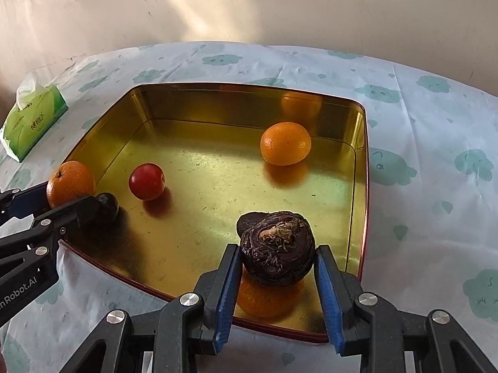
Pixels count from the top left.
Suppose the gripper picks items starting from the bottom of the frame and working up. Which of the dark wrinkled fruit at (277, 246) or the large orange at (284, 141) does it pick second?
the large orange
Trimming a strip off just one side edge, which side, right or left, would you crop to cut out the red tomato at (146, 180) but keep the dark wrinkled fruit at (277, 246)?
left
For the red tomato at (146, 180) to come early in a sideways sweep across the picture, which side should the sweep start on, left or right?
left
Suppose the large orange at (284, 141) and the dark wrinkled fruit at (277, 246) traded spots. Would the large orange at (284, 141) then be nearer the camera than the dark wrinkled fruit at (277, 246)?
yes
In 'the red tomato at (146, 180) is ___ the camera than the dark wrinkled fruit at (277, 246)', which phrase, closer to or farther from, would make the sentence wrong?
closer to
